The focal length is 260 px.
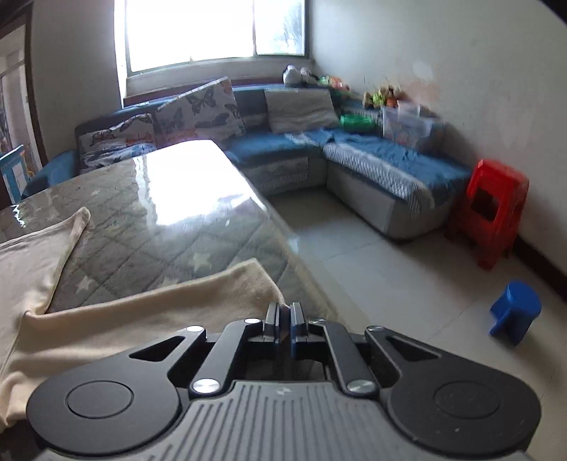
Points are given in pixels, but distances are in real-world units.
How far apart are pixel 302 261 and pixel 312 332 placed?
0.444 feet

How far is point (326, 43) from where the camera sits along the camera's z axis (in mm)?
2170

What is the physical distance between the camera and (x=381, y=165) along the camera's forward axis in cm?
128.7

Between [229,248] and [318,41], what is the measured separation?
309.0 cm

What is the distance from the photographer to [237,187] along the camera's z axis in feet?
1.177

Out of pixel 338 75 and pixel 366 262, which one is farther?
pixel 338 75

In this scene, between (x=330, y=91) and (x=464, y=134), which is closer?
(x=464, y=134)

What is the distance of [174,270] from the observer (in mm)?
226

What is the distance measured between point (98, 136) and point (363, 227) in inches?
75.81

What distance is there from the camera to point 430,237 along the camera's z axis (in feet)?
4.536

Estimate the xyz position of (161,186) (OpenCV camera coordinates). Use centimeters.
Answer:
(-19.9, -9.6, 38.0)

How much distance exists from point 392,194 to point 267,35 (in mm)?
2442

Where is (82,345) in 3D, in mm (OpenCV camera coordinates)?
(-135, 66, 127)

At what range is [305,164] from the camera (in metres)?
1.631

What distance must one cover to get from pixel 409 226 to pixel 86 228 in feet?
4.388

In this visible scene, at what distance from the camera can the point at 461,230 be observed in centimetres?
125.9

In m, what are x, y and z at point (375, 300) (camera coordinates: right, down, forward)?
(0.379, 0.227, 1.045)

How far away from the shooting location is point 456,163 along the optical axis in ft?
4.533

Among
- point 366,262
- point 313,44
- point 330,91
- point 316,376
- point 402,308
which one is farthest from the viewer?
point 313,44

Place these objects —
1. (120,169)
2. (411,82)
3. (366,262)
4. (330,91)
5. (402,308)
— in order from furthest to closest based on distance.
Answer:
(330,91)
(411,82)
(366,262)
(402,308)
(120,169)

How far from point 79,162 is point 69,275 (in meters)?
1.825

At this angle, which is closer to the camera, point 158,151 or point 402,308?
point 158,151

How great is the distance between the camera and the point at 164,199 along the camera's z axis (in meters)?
0.343
